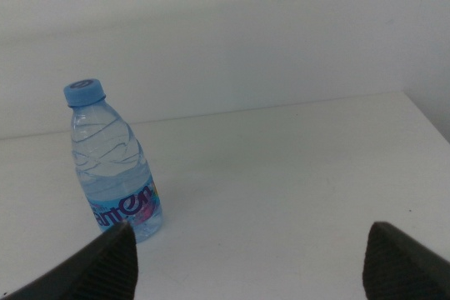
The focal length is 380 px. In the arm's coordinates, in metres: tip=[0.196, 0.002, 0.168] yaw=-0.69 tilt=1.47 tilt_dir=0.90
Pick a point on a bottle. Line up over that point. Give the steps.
Bottle: at (112, 172)
Going straight down, the gripper lands: below the picture
Error right in the picture: about -0.125 m
Error up in the picture: about 0.204 m
Picture right, in the arm's axes = (cos(yaw), sin(yaw)) = (cos(-0.69), sin(-0.69)) = (0.771, -0.637)
Picture up, in the arm's axes = (-sin(yaw), cos(yaw)) = (0.637, 0.771)
Move = error right * picture right + error up * picture up = -0.125 * (0.771, -0.637) + 0.204 * (0.637, 0.771) = (0.034, 0.237) m
Target = tip + move = (0.196, 0.002) + (0.034, 0.237) = (0.230, 0.239) m
Distance to move = sqrt(0.034^2 + 0.237^2) = 0.239 m
Already lined up (within 0.02 m)? 0.239 >= 0.02, so no
